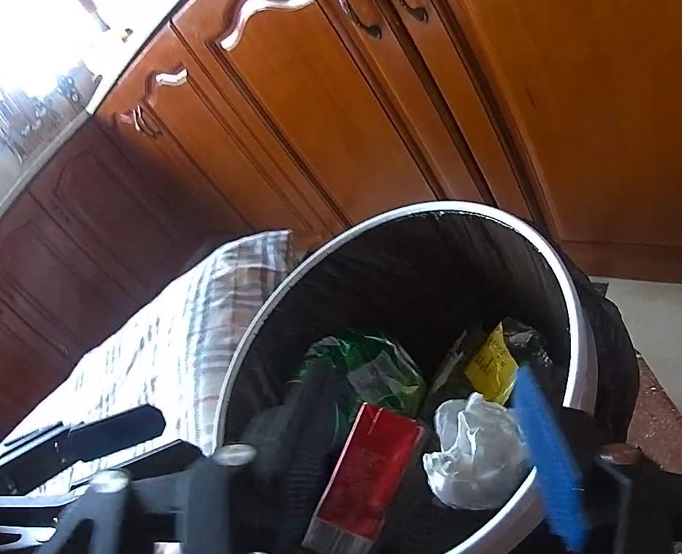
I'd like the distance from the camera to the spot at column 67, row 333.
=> 141.3 cm
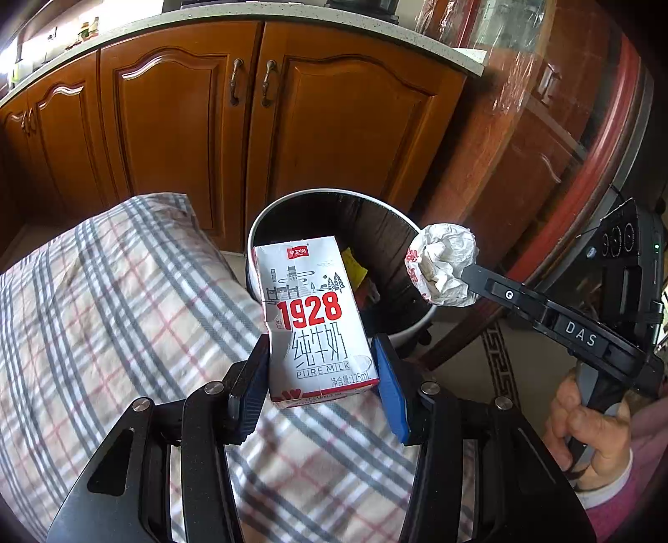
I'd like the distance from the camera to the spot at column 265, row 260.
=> 13.1 cm
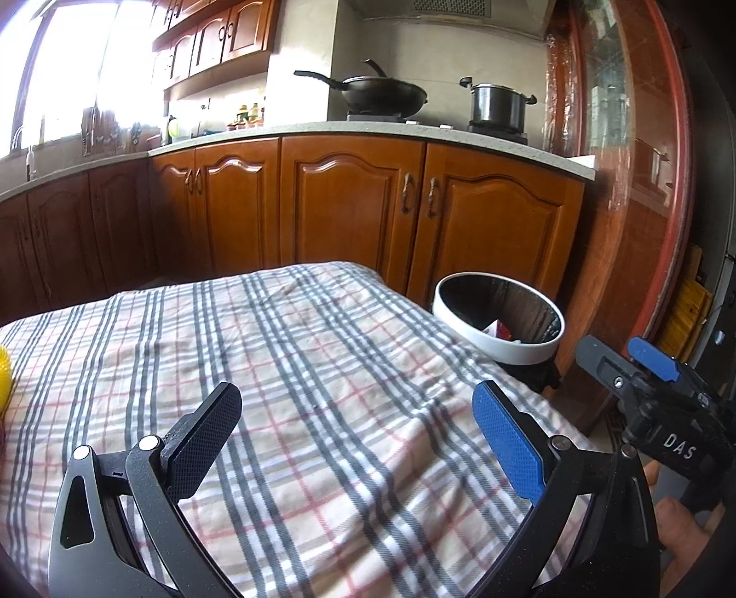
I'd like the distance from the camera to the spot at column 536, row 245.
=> 64.2 cm
